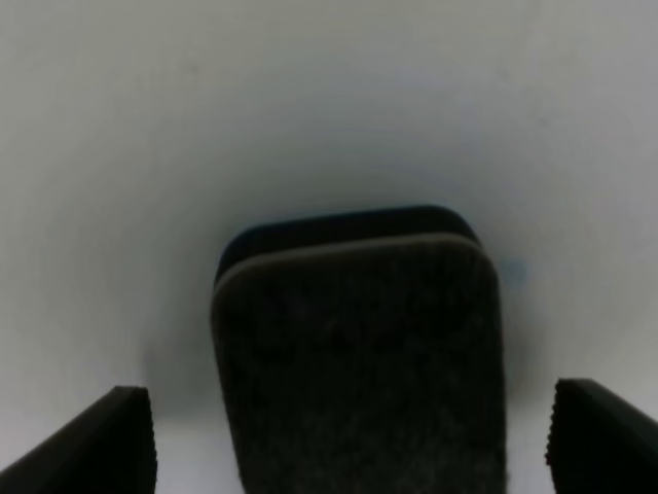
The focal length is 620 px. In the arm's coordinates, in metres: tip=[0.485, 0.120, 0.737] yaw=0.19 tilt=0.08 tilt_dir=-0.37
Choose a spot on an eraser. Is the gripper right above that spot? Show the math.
Eraser: pixel (361, 359)
Spot straight below the gripper: (350, 404)
Error right in the picture ~ 0.001 m
Error up in the picture ~ 0.016 m
Picture right, in the arm's axes = (cos(yaw), sin(yaw)) = (cos(0.19), sin(0.19)) = (0.982, 0.189)
Picture up, in the arm's axes = (-sin(yaw), cos(yaw)) = (-0.189, 0.982)
Move = error right * picture right + error up * picture up = 0.001 * (0.982, 0.189) + 0.016 * (-0.189, 0.982) = (-0.002, 0.016) m
Goal = tip + move = (0.485, 0.120) + (-0.002, 0.016) = (0.483, 0.136) m
Distance to move = sqrt((-0.002)**2 + 0.016**2) = 0.016 m
Lined up (within 0.02 m)? 0.016 < 0.02, so yes
